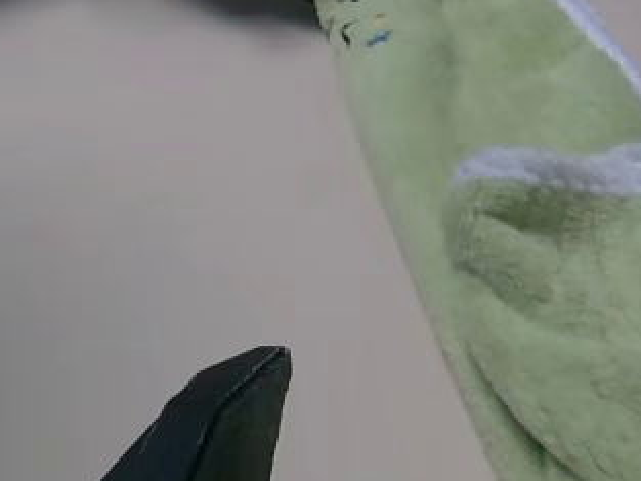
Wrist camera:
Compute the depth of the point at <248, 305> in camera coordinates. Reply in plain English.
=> Roughly 0.241 metres.
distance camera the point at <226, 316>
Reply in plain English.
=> About 0.239 metres.
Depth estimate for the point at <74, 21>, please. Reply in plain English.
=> About 0.379 metres.
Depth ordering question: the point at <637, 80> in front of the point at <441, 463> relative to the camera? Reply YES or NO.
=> NO
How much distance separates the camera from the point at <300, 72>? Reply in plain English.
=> It's 0.340 metres away.
